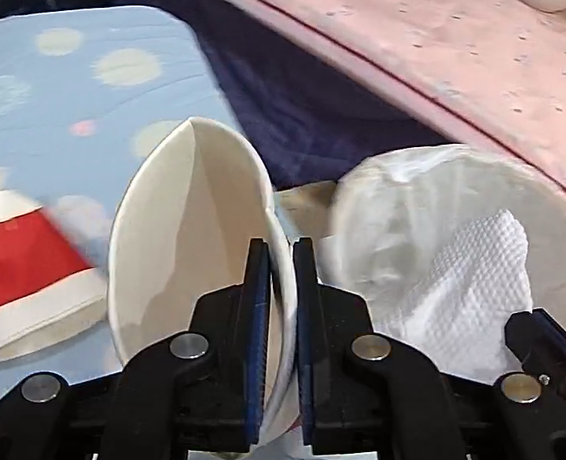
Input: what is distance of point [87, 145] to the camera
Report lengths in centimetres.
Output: 34.5 cm, roughly.
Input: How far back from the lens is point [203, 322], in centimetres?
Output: Point [203, 322] sits about 9.2 cm away.
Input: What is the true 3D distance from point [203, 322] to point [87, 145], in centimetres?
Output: 29.6 cm or so.
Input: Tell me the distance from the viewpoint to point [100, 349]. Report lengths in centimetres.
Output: It's about 26.4 cm away.
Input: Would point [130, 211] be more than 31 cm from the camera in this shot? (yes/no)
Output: no
